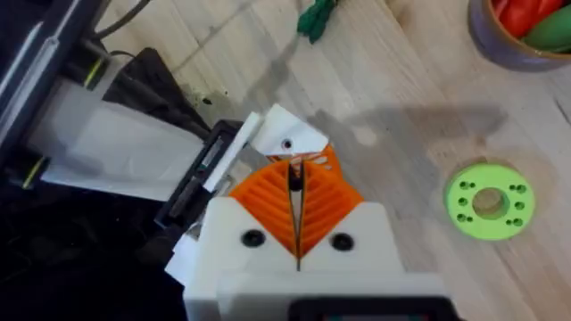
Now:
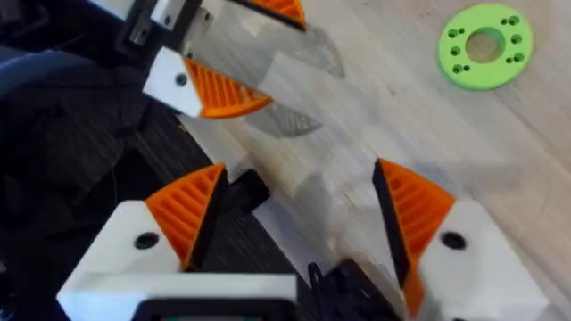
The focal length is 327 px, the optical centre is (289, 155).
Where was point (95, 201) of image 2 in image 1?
hidden
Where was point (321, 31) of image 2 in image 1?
[341, 144]
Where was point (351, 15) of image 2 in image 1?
[372, 136]
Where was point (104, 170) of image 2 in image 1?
hidden
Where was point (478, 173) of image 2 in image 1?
[460, 303]
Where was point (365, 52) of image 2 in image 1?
[379, 174]
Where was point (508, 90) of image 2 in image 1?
[502, 240]
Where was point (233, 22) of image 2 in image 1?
[256, 112]
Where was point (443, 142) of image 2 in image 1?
[435, 270]
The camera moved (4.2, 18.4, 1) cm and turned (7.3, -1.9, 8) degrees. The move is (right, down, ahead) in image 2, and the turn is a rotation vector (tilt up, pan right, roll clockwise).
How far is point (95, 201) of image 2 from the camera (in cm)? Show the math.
Same point in image 1: hidden, so can't triangulate
Depth by eye ≈ 153.3 cm
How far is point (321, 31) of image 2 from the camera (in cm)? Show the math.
Same point in image 1: (341, 144)
Lens distortion: small
Without the rotation = (341, 144) rotated by (-7.3, 1.9, -8) degrees = (353, 178)
Disparity in y = 178 - 31 = 147 px
Pixels from centre = 178 - 155 = 23 px
Depth = (focal length × move down - pixels from centre × move ahead) / disparity = (327 × 18.4 - 23 × 1) / 147 = (6016.8 - 23) / 147 = 5993.8 / 147 = 40.8 cm
